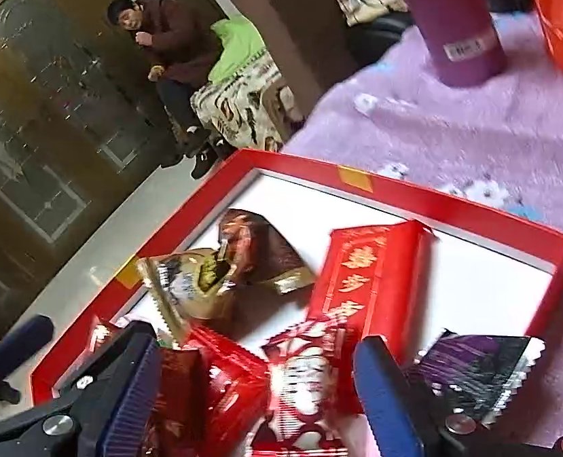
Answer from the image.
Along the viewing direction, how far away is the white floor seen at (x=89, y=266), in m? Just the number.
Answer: 2.399
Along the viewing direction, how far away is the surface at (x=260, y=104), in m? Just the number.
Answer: 1.633
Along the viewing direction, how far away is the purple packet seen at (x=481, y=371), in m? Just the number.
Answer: 0.127
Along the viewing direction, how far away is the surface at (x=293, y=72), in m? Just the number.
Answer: 1.332
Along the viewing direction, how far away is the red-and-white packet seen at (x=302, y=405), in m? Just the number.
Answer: 0.146
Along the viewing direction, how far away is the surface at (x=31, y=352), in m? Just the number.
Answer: 0.200
